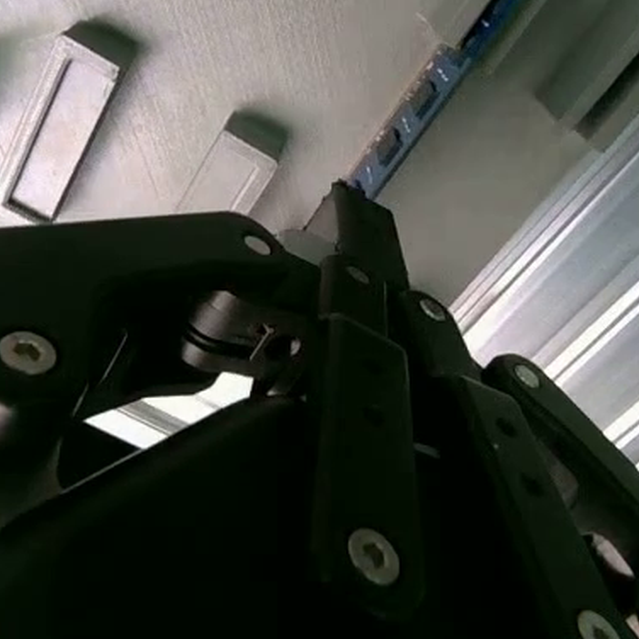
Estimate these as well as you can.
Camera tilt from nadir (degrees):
34°
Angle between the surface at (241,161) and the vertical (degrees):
80°
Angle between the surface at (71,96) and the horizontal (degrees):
6°
